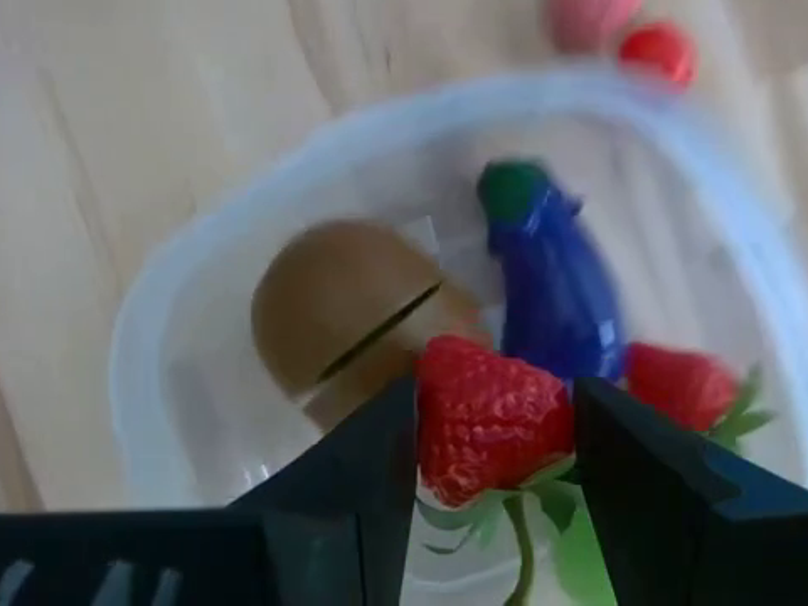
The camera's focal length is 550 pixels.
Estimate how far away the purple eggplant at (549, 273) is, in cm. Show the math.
Physical size: about 2.6 cm
Edge pixels: (504, 280), (603, 265)
Size in pixels = sqrt((603 - 504)^2 + (280 - 265)^2) = 100 px
Distance from the camera = focal length * physical size / size in pixels = 550 * 2.6 / 100 = 14.3 cm
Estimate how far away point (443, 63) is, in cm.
17.8
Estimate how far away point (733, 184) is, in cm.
18.5
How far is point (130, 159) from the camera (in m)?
0.170
